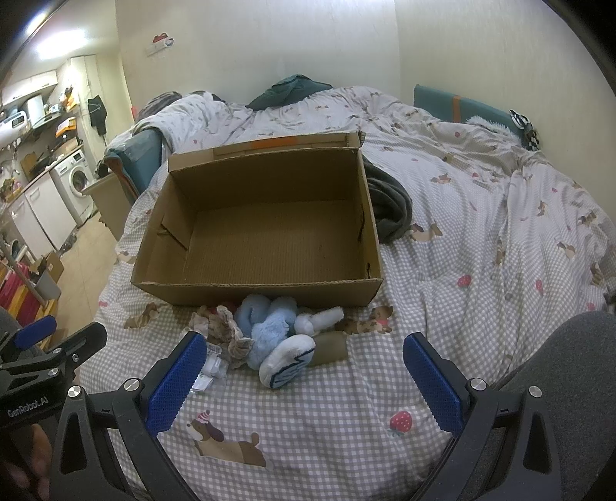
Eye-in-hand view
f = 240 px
* **distant one of the checked bedspread at (315, 424), the surface at (283, 118):** the surface at (283, 118)
* **the empty cardboard box at (253, 286) depth value:** 21.7 centimeters
* **closer to camera (the surface at (317, 386) vs the surface at (362, 298)):** the surface at (317, 386)
* **the surface at (418, 293) vs the surface at (185, 442) closest:** the surface at (185, 442)
* **the surface at (267, 342) depth value:** 20.0 centimeters
* **the surface at (329, 214) camera depth:** 36.1 centimeters
* **the surface at (329, 214) → the checked bedspread at (315, 424) length:** 28.8 centimeters
